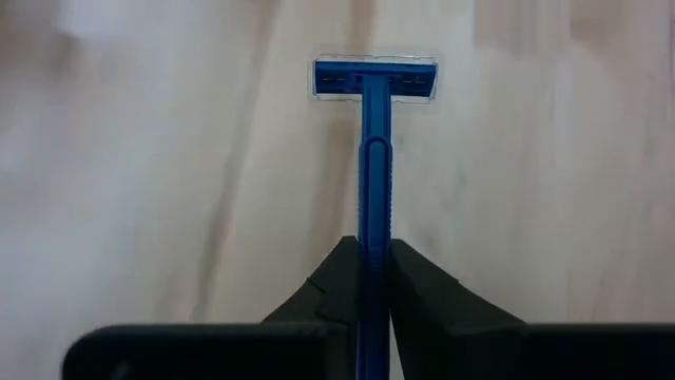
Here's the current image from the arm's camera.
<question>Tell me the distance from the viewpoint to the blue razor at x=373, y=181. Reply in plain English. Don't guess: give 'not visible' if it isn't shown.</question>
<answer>It's roughly 98 mm from the lens.</answer>
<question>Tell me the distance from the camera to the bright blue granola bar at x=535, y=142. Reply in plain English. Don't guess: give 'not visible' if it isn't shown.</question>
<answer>not visible</answer>
